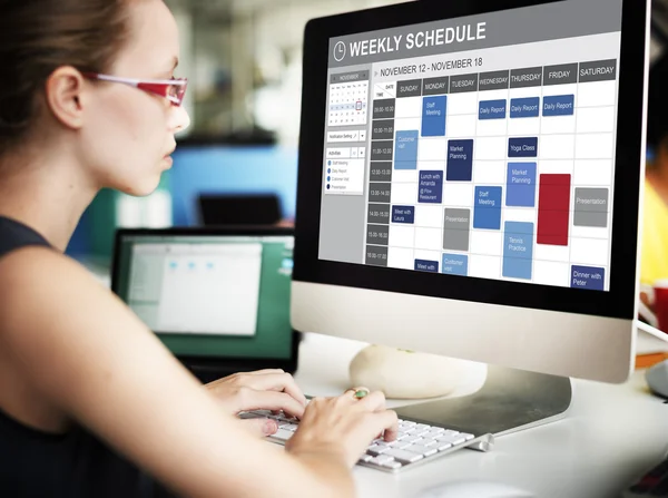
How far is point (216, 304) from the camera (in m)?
1.266
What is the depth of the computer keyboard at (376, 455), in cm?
77.9
